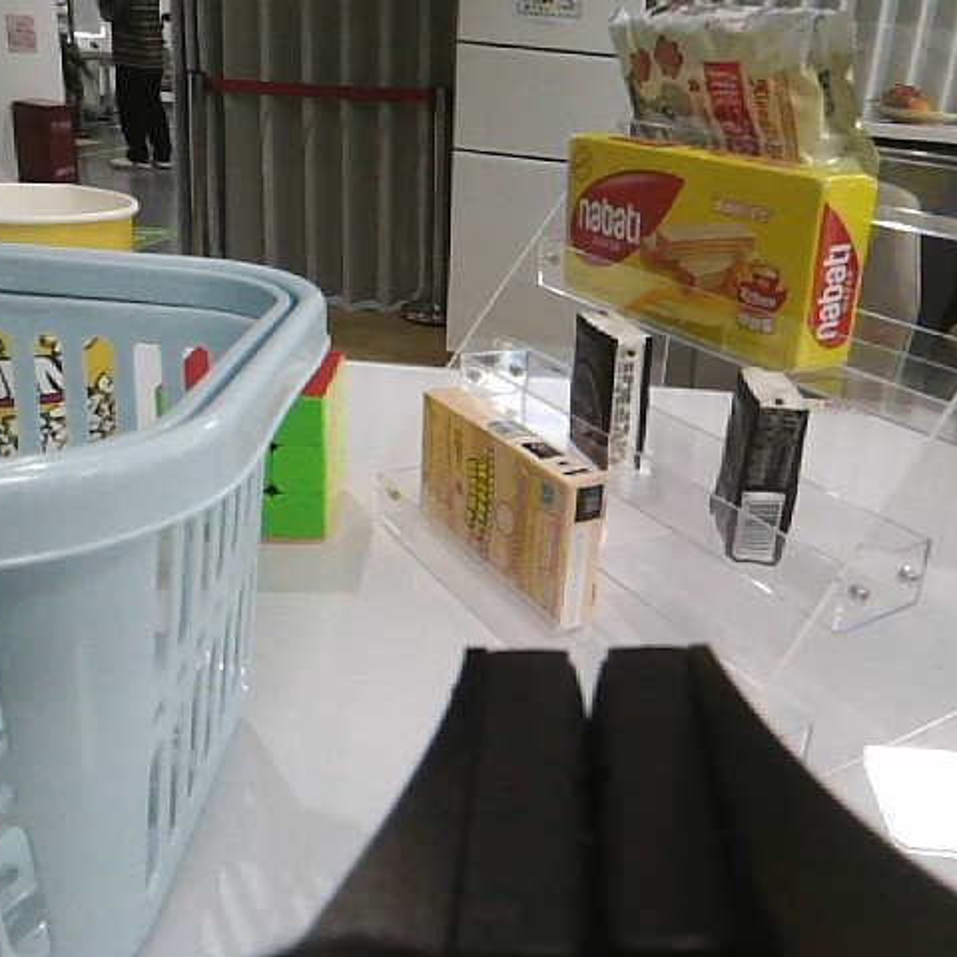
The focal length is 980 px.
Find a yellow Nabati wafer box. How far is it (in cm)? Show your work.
Location: (720, 248)
Opposite edges: (698, 337), (726, 153)
Size in the image = √((726 − 698)² + (337 − 153)²) = 186 px
True size ≈ 9.2 cm
Depth = focal length × true size / size in the image = 980 × 9.2 / 186 = 48.5 cm
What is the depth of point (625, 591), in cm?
55.2
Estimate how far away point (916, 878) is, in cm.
7.4
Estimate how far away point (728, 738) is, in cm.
9.3
